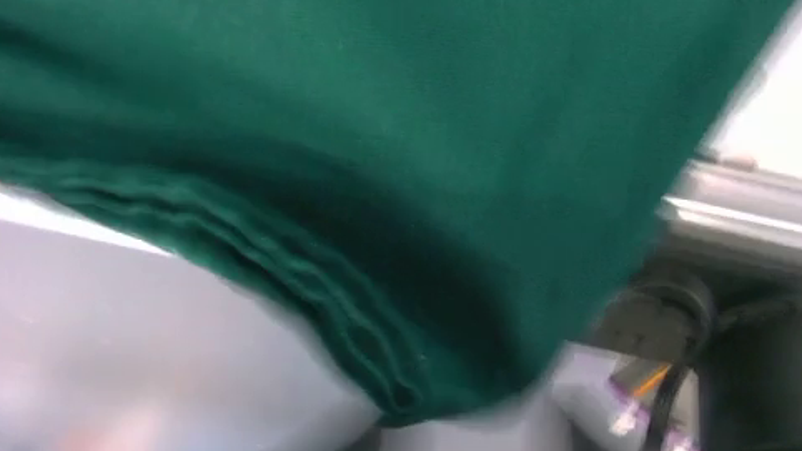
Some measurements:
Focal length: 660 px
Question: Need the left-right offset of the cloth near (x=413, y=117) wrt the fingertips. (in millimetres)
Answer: Left: 17 mm.

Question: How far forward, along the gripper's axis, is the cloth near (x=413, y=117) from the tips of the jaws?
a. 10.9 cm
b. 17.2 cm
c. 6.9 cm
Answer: c. 6.9 cm

